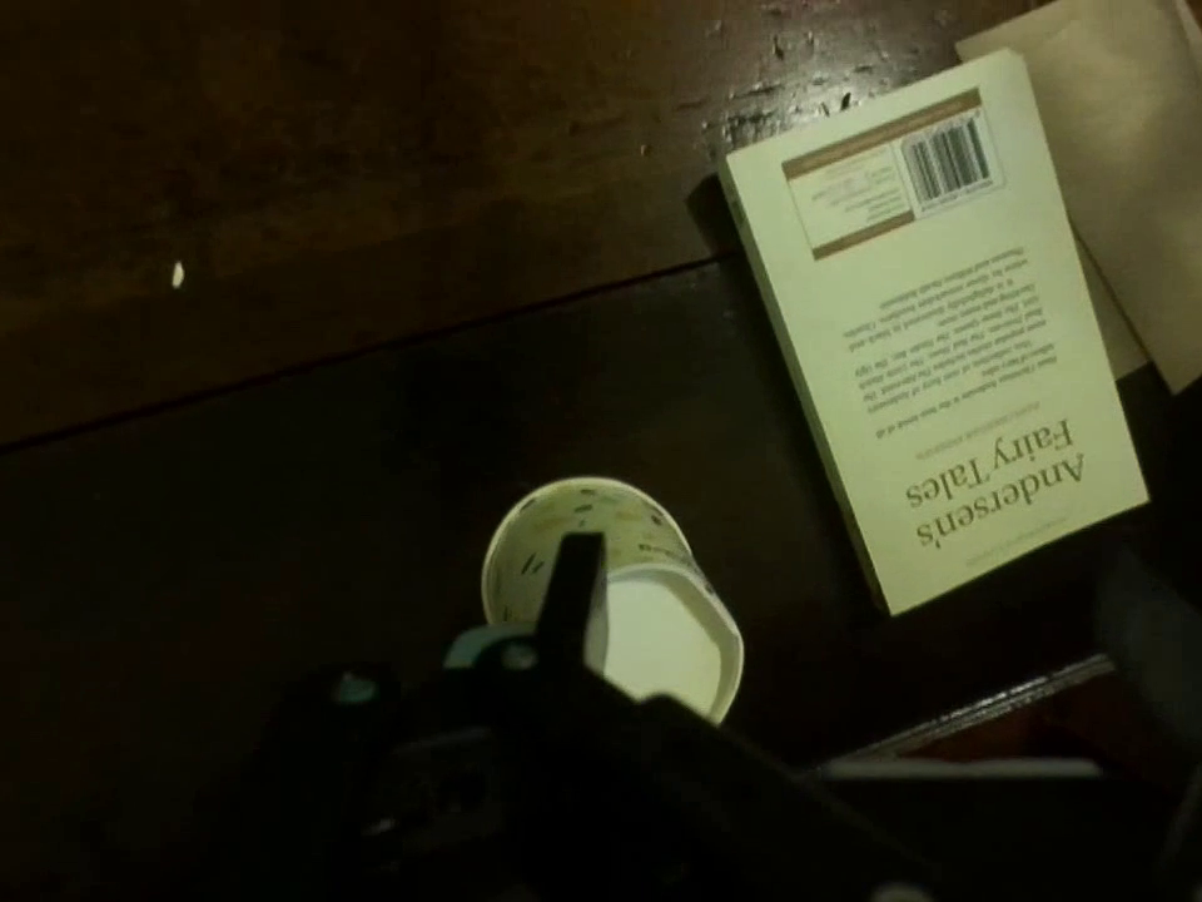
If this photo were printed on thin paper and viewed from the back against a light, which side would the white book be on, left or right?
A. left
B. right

A. left

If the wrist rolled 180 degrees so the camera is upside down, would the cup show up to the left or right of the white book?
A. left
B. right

B. right

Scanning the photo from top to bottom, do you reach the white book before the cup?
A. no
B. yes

B. yes

